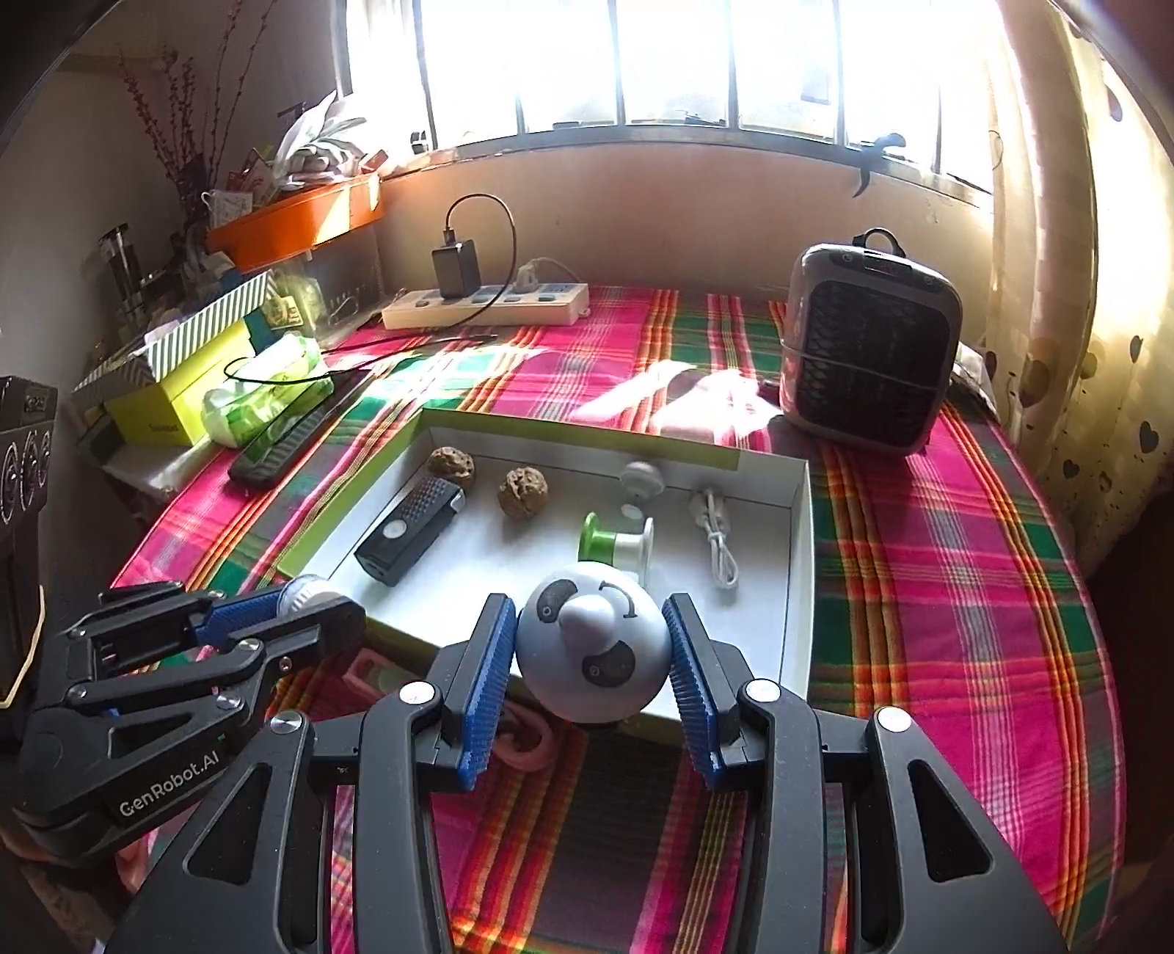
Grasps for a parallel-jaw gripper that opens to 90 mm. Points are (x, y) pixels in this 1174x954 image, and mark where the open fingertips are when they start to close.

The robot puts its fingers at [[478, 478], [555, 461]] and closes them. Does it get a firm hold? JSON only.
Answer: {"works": false, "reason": "misses"}

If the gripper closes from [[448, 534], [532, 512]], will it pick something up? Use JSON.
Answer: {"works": false, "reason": "finger_hits_object"}

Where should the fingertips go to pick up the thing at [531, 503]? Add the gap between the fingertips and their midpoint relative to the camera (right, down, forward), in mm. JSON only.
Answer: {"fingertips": [[483, 517], [567, 498]], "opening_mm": 48, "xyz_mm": [-32, 9, 251]}

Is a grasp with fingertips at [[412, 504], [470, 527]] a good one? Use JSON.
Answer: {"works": true}

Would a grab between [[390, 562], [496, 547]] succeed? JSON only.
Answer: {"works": false, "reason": "finger_hits_object"}

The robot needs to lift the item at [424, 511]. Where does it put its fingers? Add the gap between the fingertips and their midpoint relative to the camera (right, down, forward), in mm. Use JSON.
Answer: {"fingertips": [[364, 598], [484, 502]], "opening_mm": 88, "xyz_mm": [-86, 30, 234]}

